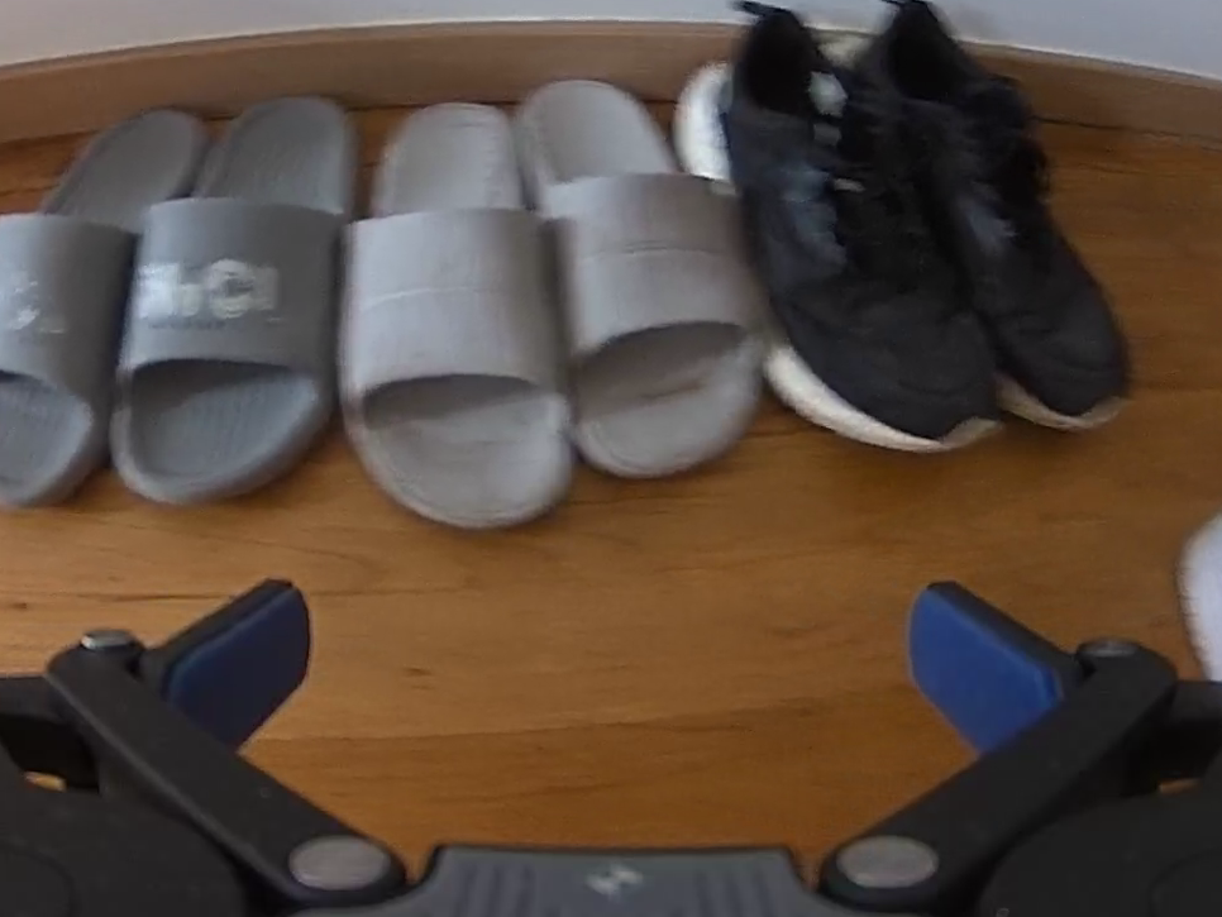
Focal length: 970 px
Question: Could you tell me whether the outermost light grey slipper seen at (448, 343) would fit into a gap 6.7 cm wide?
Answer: no

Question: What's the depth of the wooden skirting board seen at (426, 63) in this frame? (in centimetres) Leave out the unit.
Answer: 53.9

